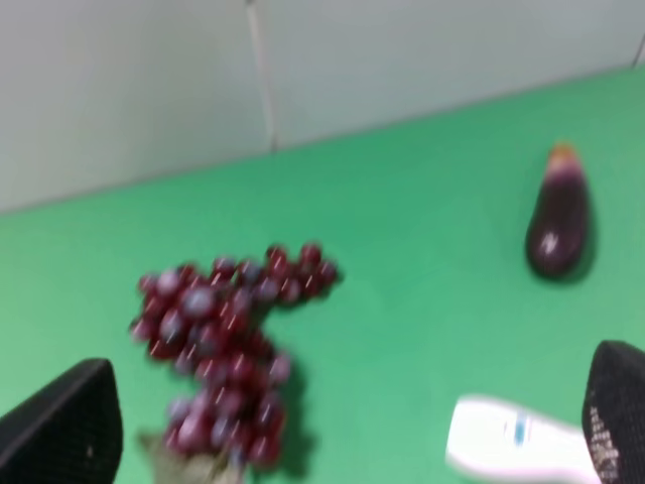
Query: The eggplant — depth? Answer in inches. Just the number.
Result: 15.1
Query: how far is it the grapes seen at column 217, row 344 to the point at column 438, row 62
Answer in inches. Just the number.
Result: 12.5
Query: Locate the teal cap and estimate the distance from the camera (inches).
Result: No teal cap in view
